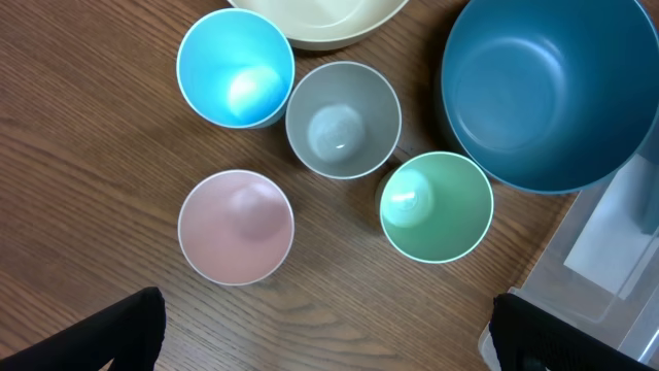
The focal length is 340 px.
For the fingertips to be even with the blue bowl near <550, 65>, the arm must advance 254 millimeters.
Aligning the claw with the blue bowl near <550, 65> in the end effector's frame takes 202 millimeters right and 38 millimeters up.
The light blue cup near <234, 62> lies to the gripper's left.
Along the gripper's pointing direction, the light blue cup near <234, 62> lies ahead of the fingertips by 225 millimeters.
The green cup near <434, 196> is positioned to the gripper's right.
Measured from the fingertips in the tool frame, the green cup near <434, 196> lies 94 millimeters right, 70 millimeters down and 200 millimeters forward.
